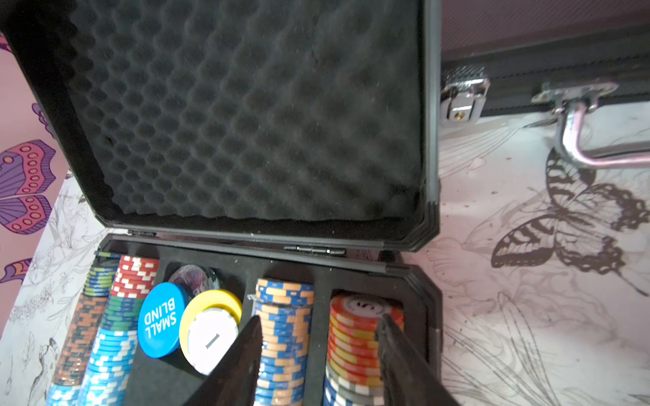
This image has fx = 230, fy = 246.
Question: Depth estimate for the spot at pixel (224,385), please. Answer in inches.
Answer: Close to 2.4 in.

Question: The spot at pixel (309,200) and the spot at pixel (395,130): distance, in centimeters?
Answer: Straight line: 6.8 cm.

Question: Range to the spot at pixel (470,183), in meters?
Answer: Roughly 0.165 m.

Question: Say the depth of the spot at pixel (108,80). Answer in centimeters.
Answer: That's 18.8 cm.

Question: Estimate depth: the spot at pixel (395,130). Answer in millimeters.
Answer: Close to 122 mm.

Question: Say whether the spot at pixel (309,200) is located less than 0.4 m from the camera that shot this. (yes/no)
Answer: yes

